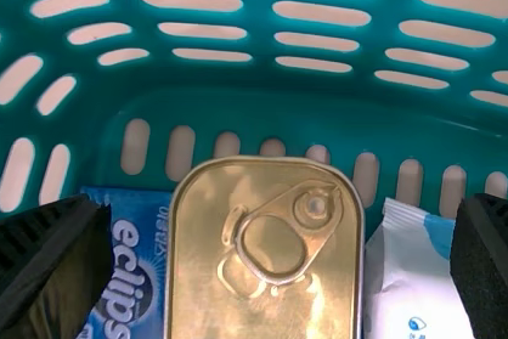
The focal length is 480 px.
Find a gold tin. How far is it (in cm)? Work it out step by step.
Pixel: (267, 233)
Edges: (165, 309), (360, 316)
Apparent size = sqrt((360 - 165)^2 + (316 - 309)^2) = 195 px
Physical size ≈ 5.7 cm
Distance from the camera = focal length * physical size / apparent size = 480 * 5.7 / 195 = 14.0 cm
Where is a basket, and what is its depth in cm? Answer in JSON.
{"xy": [427, 37], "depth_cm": 13.2}
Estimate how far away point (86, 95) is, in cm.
16.4
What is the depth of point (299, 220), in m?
0.140
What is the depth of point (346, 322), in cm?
14.1
